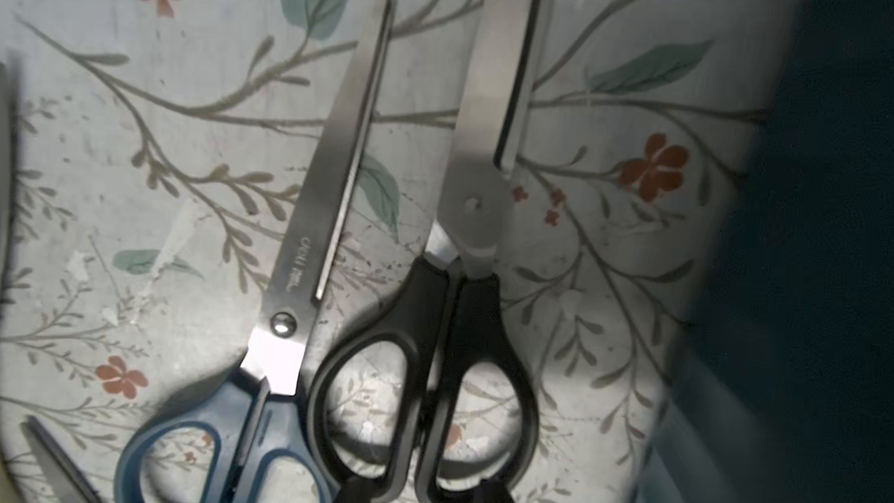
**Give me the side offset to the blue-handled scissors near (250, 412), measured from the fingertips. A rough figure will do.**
Something like 5 centimetres left.

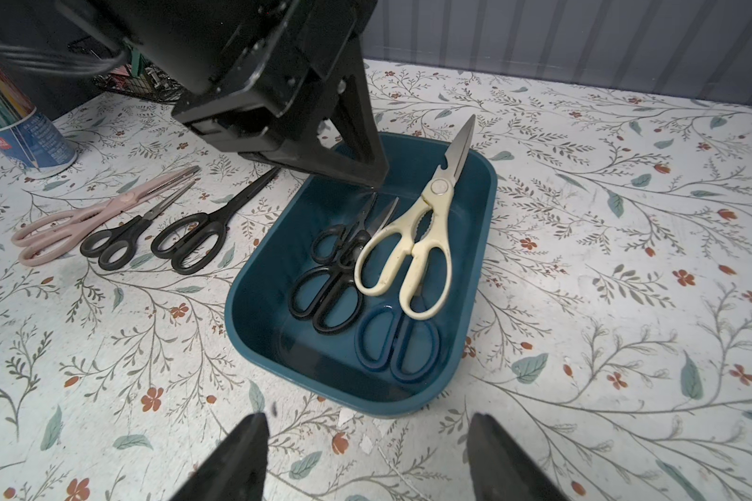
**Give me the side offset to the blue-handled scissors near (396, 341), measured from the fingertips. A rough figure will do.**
Something like 2 centimetres right.

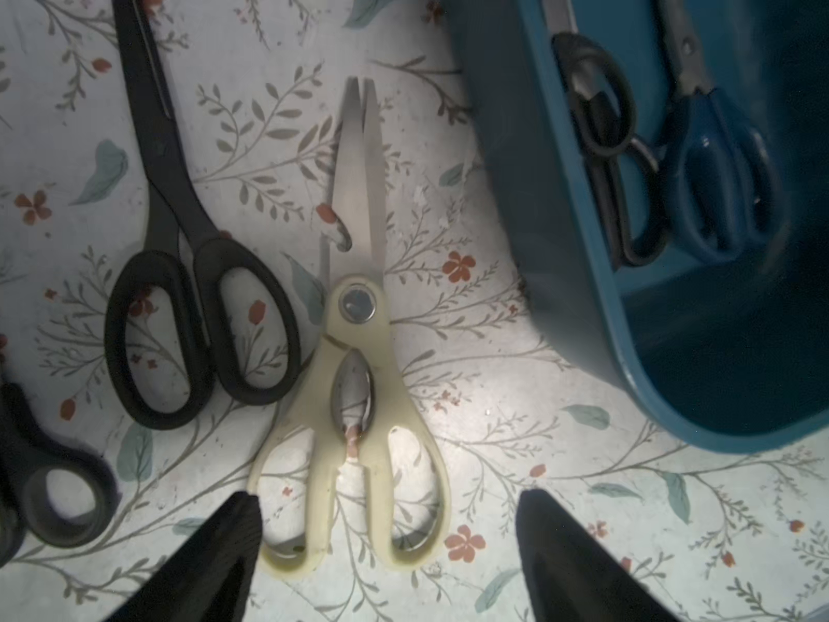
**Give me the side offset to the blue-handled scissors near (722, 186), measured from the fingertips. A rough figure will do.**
Something like 15 centimetres right.

